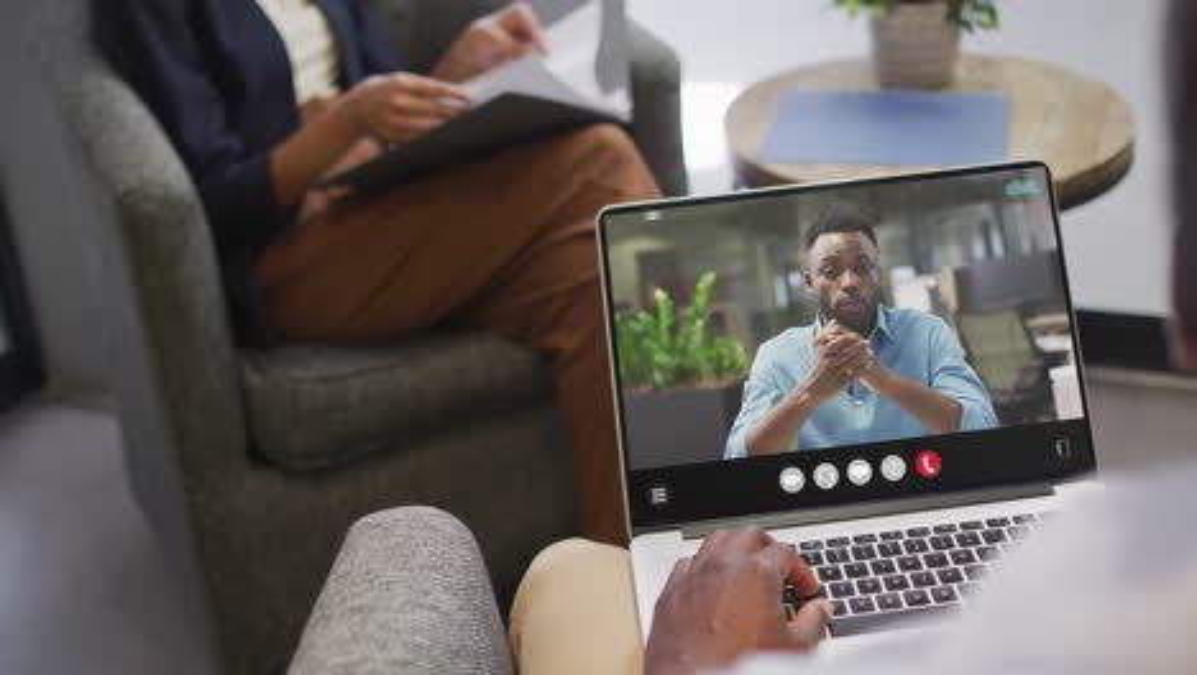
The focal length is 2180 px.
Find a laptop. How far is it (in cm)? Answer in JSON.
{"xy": [850, 425], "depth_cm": 156.9}
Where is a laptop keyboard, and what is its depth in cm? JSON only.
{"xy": [906, 571], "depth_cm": 150.7}
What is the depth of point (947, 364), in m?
1.56
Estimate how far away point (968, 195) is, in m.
1.61
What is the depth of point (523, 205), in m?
2.19
